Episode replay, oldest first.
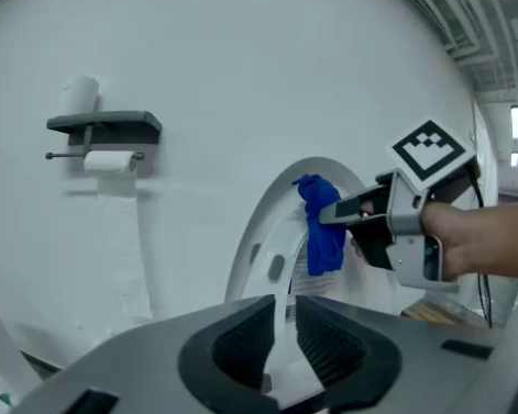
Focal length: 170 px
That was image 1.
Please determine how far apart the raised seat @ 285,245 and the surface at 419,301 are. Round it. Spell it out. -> One hundred forty-four centimetres
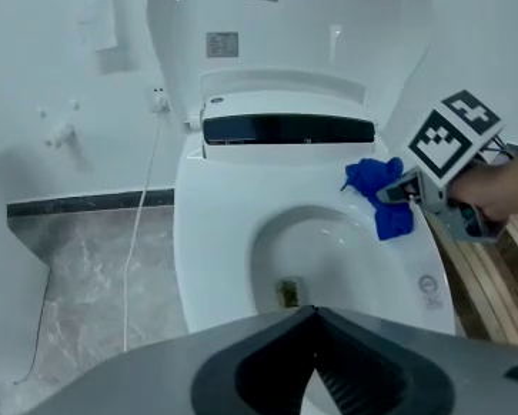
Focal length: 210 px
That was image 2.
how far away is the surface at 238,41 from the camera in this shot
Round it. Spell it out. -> Twenty-nine centimetres
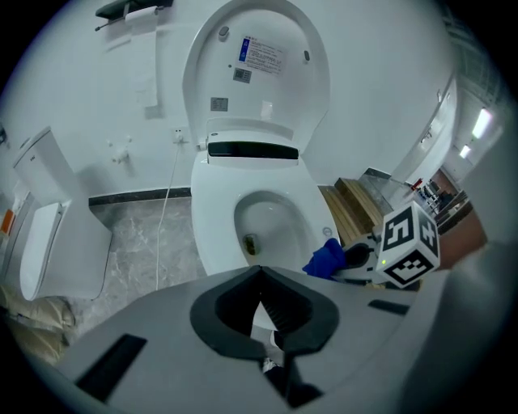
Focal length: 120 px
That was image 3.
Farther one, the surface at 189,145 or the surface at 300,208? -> The surface at 189,145
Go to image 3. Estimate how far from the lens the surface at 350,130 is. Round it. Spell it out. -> Sixty-four centimetres
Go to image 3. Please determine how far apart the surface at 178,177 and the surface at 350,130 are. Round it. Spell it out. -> One hundred seventeen centimetres
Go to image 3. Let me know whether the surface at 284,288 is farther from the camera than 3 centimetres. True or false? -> True
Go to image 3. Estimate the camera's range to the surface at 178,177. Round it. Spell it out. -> Sixty-seven centimetres
